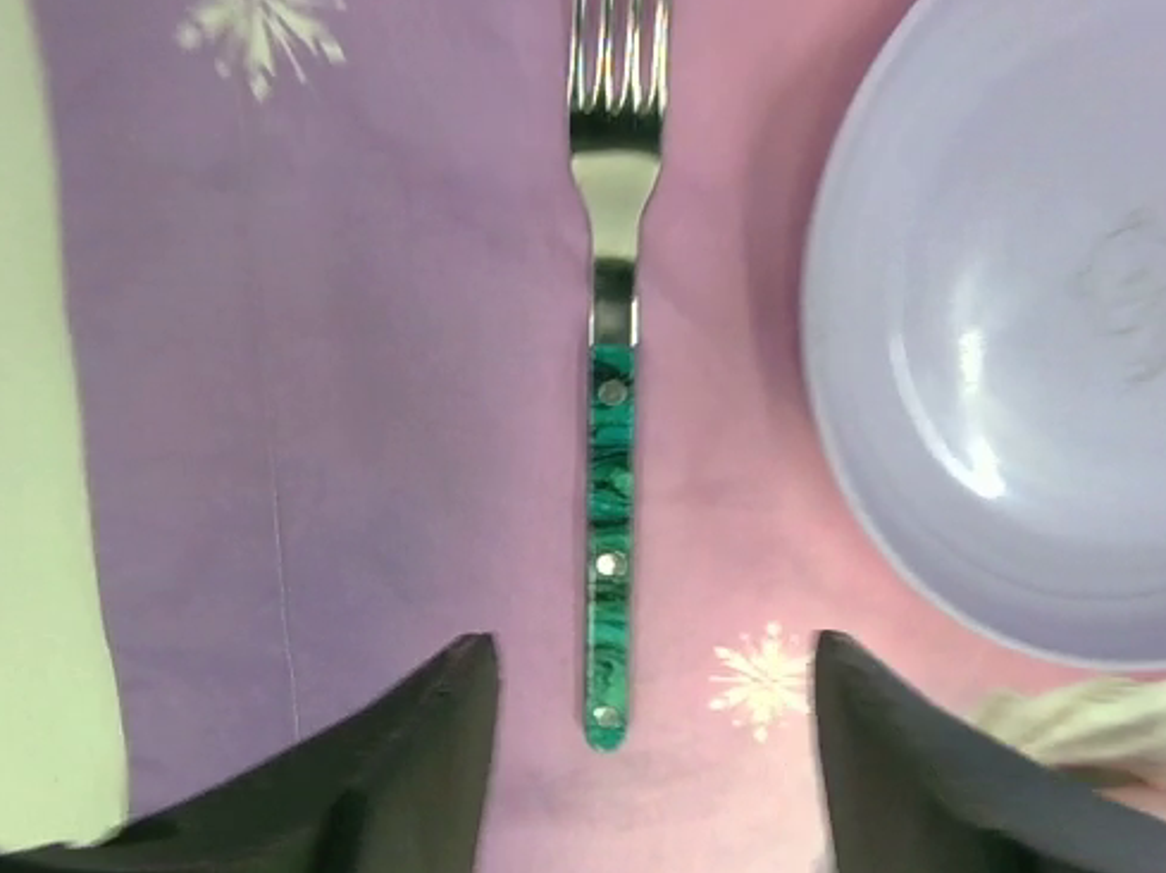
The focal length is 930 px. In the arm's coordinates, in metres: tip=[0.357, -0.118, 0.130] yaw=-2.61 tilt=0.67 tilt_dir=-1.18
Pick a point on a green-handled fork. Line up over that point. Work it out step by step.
Green-handled fork: pixel (611, 535)
Where the gripper would land: (613, 528)
Gap right in the picture ≈ 0.000 m
Gap up in the picture ≈ -0.002 m
Picture right, in the arm's axes = (cos(yaw), sin(yaw)) = (cos(-2.61), sin(-2.61)) = (-0.862, -0.507)
Picture up, in the arm's axes = (-sin(yaw), cos(yaw)) = (0.507, -0.862)
Move = gap right × picture right + gap up × picture up = 0.000 × (-0.862, -0.507) + (-0.002) × (0.507, -0.862) = (-0.001, 0.002) m
Target = tip + move = (0.357, -0.118) + (-0.001, 0.002) = (0.356, -0.116) m
Distance to move = √((-0.001)² + 0.002²) = 0.002 m
Lined up before moving (within 0.02 m)? 0.002 < 0.02, so yes
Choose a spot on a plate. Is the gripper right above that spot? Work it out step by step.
Plate: pixel (1112, 320)
Where the gripper would land: (613, 528)
Gap right in the picture ≈ 0.137 m
Gap up in the picture ≈ 0.054 m
Picture right, in the arm's axes = (cos(yaw), sin(yaw)) = (cos(-2.61), sin(-2.61)) = (-0.862, -0.507)
Picture up, in the arm's axes = (-sin(yaw), cos(yaw)) = (0.507, -0.862)
Move = gap right × picture right + gap up × picture up = 0.137 × (-0.862, -0.507) + 0.054 × (0.507, -0.862) = (-0.091, -0.116) m
Target = tip + move = (0.357, -0.118) + (-0.091, -0.116) = (0.266, -0.234) m
Distance to move = √((-0.091)² + (-0.116)²) = 0.147 m
Lined up (within 0.02 m)? 0.147 ≥ 0.02, so no
